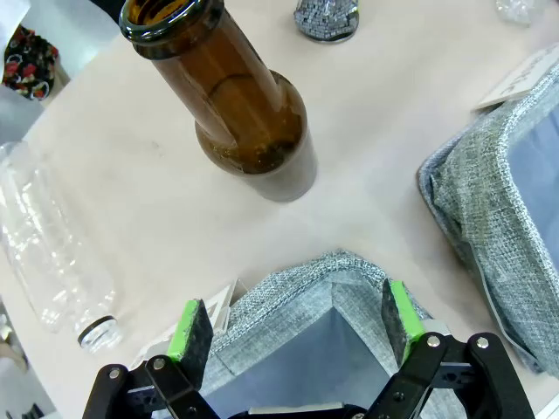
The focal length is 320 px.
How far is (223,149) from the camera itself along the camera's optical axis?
0.449 ft

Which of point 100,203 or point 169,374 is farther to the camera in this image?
point 100,203

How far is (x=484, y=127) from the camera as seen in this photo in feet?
0.514

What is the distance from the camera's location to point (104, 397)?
0.073 metres

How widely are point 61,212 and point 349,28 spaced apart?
1.110ft

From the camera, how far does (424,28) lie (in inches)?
9.65

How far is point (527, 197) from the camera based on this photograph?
0.681 ft

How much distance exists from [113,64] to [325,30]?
0.773ft

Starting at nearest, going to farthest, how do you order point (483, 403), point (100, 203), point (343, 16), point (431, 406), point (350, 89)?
point (483, 403) → point (431, 406) → point (343, 16) → point (350, 89) → point (100, 203)

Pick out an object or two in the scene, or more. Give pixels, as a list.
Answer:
- empty clear bottle (44, 253)

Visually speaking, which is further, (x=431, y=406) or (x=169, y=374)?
(x=431, y=406)

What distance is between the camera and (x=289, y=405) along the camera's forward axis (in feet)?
0.743

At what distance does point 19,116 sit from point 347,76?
1.072 meters

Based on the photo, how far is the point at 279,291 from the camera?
171 millimetres

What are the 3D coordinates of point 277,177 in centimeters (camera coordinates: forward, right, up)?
(16.8, -0.1, 2.0)

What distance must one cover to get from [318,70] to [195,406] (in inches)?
10.31

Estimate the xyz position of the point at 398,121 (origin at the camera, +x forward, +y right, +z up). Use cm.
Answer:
(24.1, 9.8, 7.6)

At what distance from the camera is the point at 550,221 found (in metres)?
0.201
